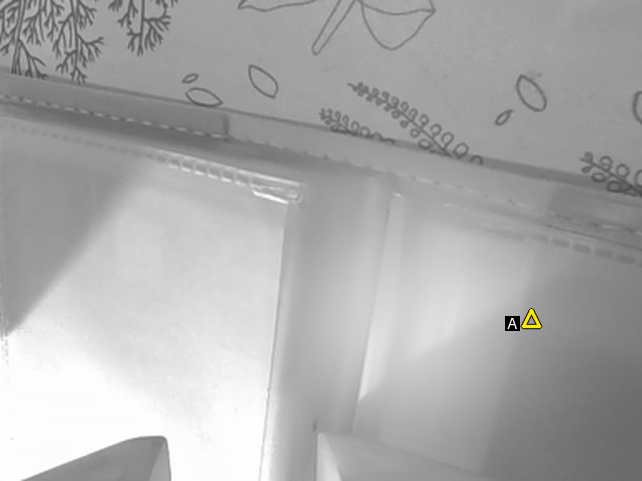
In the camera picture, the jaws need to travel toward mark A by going up.
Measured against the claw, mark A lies right.
